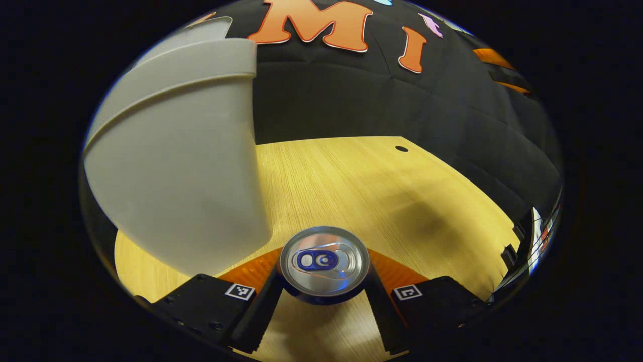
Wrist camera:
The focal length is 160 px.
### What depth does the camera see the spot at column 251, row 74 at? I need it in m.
Somewhere near 0.099 m.

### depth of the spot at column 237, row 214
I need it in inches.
Around 6.5 in.

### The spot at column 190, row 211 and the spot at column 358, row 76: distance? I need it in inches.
Looks like 23.1 in.

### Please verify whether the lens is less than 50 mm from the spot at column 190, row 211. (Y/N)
N

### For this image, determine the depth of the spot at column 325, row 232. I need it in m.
The spot at column 325, row 232 sits about 0.117 m away.

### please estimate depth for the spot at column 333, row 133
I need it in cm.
58.8 cm or so.

